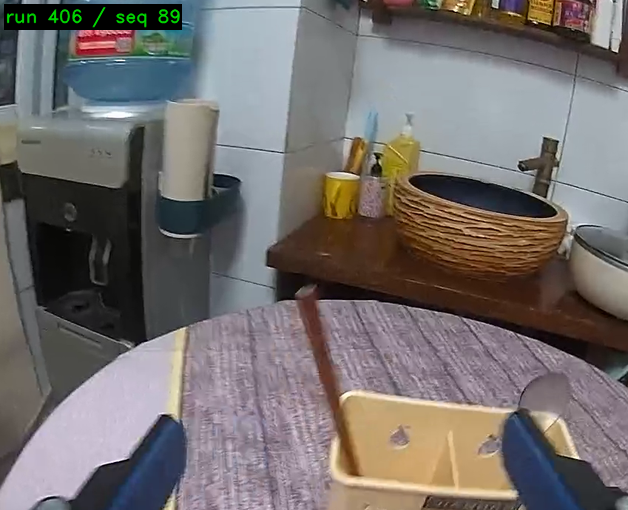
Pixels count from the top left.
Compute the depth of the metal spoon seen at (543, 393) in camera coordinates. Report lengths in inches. around 9.4 inches
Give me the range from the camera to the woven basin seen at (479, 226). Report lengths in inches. around 30.5 inches
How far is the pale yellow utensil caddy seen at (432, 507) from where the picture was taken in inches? around 7.7 inches
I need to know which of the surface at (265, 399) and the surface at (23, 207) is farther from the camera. the surface at (23, 207)
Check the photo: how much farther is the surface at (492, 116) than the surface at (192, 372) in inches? around 23.3 inches
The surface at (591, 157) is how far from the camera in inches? around 40.4 inches
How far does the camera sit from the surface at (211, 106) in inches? around 27.8 inches
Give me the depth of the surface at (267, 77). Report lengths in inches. around 33.7 inches
